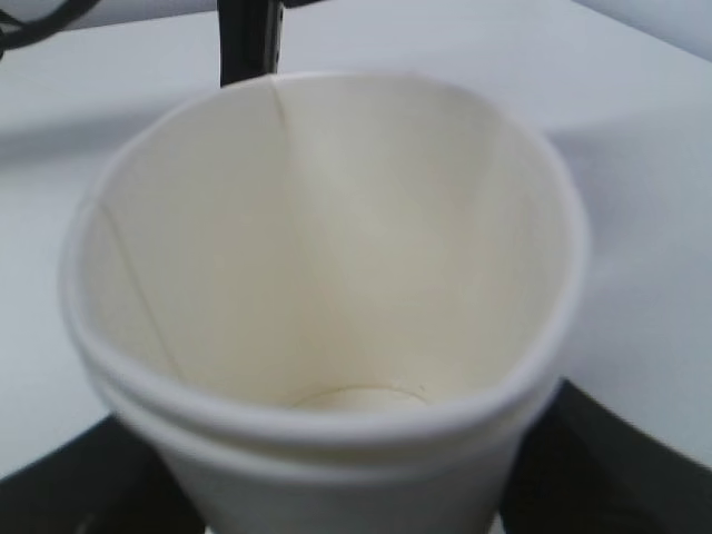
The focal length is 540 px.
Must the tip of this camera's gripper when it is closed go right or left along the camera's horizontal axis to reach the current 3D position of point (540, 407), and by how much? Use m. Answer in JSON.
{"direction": "right", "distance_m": 0.029}

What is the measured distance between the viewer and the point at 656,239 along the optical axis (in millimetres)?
275

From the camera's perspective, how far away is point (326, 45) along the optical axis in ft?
1.805

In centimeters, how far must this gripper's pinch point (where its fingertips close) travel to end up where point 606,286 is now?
17.3

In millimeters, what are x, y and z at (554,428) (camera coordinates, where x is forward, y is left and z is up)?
(78, -28, -26)

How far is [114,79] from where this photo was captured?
0.509 metres

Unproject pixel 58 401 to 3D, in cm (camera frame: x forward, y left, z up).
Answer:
(22.0, 12.0, -6.2)

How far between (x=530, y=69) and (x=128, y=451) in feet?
1.507

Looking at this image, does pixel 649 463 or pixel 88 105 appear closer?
pixel 649 463

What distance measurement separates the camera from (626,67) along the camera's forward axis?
447mm

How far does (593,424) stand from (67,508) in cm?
6.9

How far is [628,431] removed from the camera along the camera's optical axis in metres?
0.079

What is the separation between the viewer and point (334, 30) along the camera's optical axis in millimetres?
585

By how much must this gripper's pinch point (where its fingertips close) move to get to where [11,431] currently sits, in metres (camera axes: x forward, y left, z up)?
(0.089, 0.131, -0.045)

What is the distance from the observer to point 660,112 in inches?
14.98

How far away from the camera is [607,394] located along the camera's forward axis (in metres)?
0.205

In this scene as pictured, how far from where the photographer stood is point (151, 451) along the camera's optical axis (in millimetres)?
75

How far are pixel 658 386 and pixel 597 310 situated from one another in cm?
4.2

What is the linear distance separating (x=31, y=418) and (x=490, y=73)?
401 mm

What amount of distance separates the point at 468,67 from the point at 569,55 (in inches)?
3.47

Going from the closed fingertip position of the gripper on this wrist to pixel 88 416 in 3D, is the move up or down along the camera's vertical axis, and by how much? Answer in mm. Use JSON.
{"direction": "down", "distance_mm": 40}

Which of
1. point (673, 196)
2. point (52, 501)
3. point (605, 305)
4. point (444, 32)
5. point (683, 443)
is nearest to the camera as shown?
point (52, 501)

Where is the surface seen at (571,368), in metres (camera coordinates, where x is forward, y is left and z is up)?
(0.216, -0.084, -0.048)

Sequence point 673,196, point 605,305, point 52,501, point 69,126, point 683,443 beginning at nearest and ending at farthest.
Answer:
1. point 52,501
2. point 683,443
3. point 605,305
4. point 673,196
5. point 69,126

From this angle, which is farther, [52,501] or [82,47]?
[82,47]

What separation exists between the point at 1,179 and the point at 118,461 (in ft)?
1.221

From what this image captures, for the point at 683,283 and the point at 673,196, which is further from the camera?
the point at 673,196
